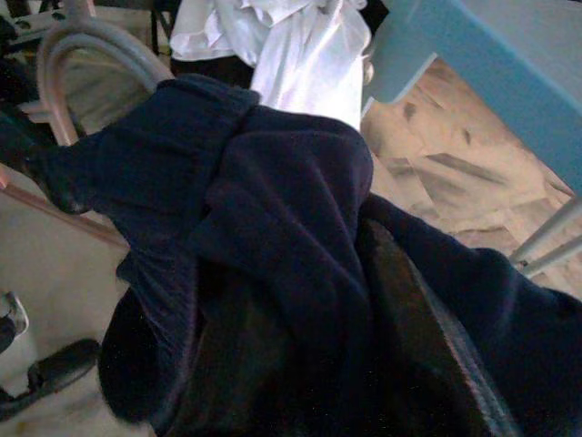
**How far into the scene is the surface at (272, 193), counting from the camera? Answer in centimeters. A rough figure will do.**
7 cm

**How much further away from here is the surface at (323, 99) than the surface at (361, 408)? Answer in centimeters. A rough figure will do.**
43 cm

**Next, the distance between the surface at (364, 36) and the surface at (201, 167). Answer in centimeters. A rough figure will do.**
47 cm

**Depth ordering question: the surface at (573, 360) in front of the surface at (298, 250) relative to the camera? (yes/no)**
No

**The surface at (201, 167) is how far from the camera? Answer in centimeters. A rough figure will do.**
9 cm

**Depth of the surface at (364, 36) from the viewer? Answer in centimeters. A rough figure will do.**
49 cm

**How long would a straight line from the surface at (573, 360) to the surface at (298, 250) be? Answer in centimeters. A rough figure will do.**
7 cm

